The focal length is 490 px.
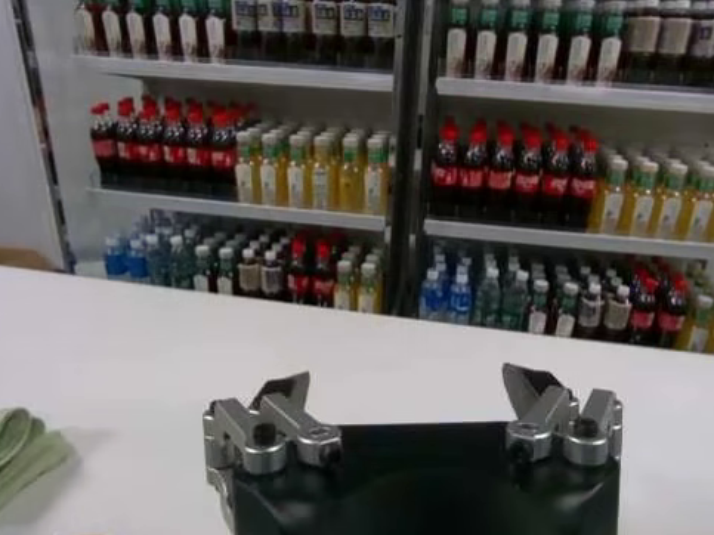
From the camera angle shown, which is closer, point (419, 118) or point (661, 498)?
point (661, 498)

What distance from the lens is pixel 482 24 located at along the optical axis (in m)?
1.181

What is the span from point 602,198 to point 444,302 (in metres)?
0.499

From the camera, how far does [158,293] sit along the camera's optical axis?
667mm

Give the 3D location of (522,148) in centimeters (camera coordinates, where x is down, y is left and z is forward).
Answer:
(-31.1, -43.4, 125.2)

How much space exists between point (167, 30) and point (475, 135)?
0.855 m

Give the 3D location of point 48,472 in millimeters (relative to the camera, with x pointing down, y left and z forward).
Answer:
(159, 239, 396)

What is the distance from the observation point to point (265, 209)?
139.0 cm

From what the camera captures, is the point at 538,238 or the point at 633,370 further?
the point at 538,238

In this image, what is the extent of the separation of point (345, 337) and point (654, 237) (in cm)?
102.4

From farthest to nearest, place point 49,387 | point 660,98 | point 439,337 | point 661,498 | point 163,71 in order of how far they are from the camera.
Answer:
point 163,71 → point 660,98 → point 439,337 → point 49,387 → point 661,498

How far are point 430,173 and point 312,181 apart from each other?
1.070ft

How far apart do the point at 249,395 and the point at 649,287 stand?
3.854 feet

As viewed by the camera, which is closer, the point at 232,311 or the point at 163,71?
the point at 232,311

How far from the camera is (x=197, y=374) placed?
50.7 cm

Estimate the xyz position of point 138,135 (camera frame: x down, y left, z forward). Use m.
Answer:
(-0.372, 0.613, 1.434)

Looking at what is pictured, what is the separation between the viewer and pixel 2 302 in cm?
63.7

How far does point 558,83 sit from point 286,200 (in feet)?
2.567

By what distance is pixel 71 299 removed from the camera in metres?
0.644

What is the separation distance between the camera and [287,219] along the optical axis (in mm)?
1387

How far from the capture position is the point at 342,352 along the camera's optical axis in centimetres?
55.0

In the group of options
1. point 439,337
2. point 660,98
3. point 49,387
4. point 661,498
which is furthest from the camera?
point 660,98

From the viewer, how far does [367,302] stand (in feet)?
4.683
